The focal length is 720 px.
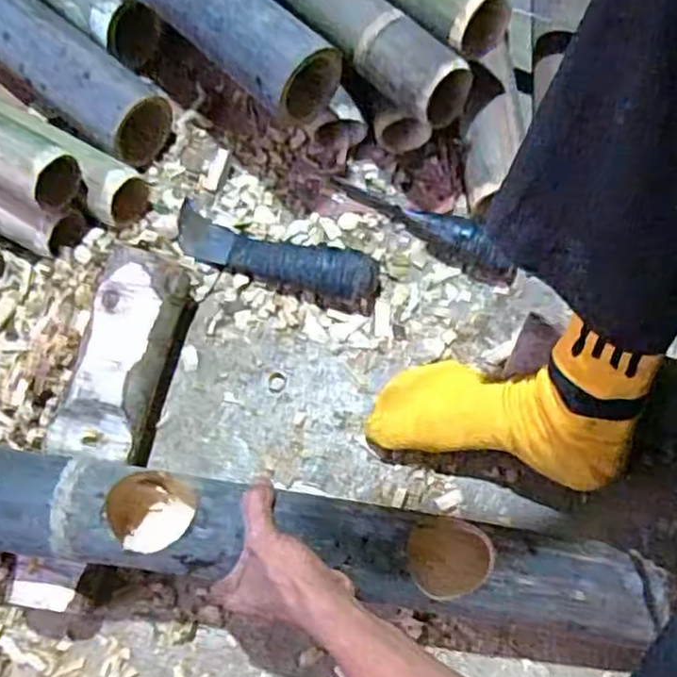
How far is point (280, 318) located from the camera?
67.2 centimetres

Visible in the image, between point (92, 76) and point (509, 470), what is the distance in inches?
20.39

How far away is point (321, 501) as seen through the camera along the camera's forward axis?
1.711 feet

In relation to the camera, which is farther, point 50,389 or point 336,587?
point 50,389

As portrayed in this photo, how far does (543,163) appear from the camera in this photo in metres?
0.419

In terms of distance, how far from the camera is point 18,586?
54.2 centimetres

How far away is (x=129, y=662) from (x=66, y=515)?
0.167 metres

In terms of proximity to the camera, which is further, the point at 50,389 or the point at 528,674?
the point at 50,389

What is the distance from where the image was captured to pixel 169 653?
1.884ft

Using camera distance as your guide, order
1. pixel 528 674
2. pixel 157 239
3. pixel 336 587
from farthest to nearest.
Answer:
1. pixel 157 239
2. pixel 528 674
3. pixel 336 587

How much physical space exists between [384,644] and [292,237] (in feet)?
1.320

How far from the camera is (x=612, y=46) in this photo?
352mm

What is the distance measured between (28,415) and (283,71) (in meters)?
0.354

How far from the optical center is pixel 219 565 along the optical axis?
49.8 centimetres

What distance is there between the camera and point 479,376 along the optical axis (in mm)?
625

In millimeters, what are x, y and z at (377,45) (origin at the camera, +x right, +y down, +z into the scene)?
(32, -237, 612)

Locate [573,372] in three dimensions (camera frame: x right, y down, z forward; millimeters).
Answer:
(162, 25, 498)

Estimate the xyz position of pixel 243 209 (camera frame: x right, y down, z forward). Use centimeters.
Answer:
(-9.0, -12.0, 70.2)

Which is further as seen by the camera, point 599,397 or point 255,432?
point 255,432

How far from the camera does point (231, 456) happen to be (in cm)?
63.1

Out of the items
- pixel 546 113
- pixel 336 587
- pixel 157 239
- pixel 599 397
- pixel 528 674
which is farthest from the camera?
pixel 157 239

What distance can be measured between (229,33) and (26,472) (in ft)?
1.253

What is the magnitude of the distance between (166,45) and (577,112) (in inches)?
18.58
